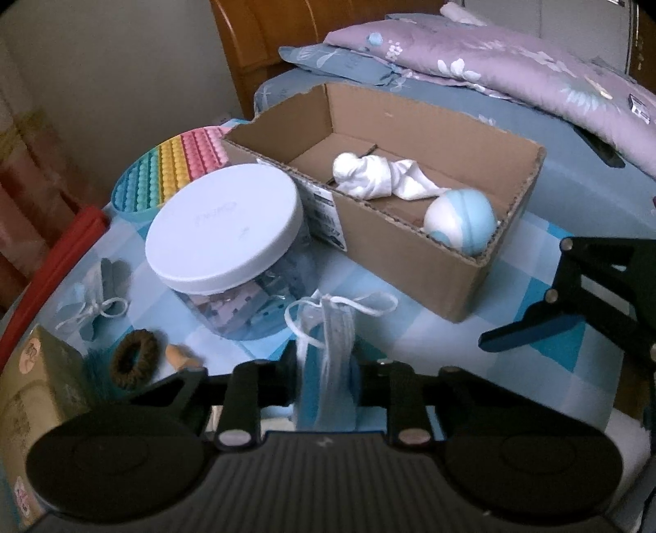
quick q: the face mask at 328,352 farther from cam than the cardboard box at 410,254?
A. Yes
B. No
B
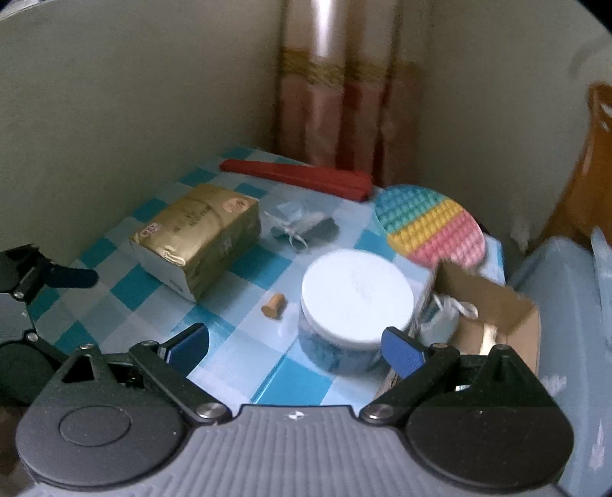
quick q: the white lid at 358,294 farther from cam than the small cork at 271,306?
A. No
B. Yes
A
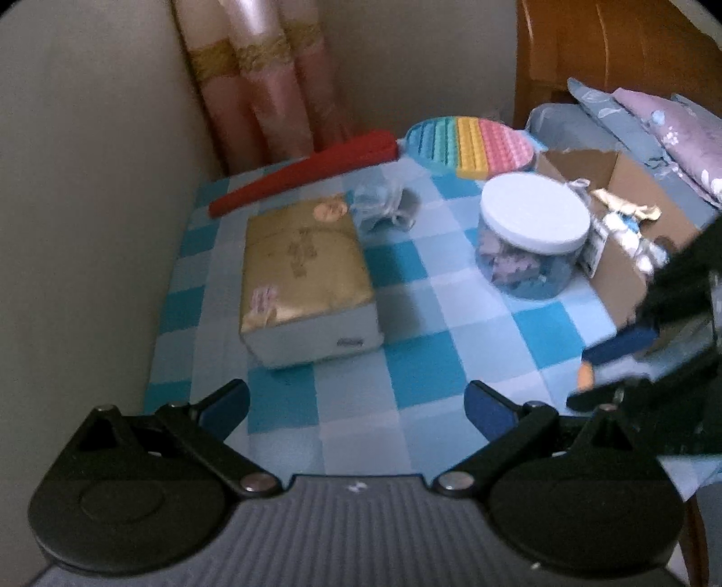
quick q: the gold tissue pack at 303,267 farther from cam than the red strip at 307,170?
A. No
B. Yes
A
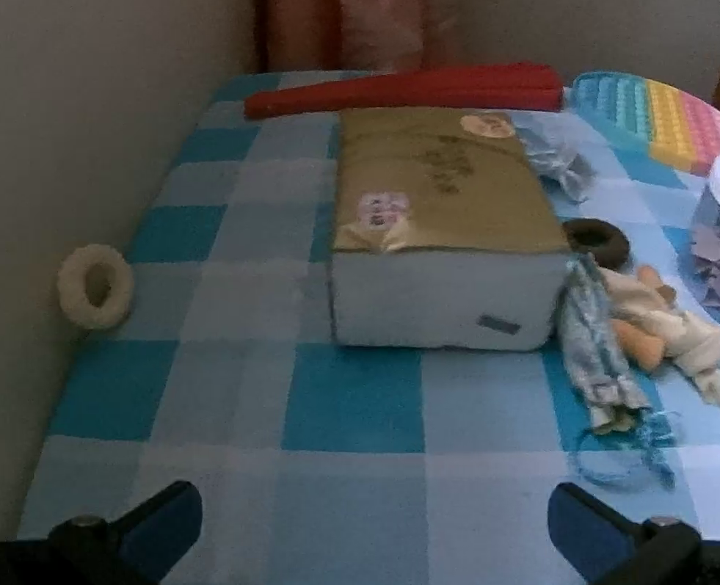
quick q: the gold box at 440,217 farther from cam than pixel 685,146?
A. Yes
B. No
B
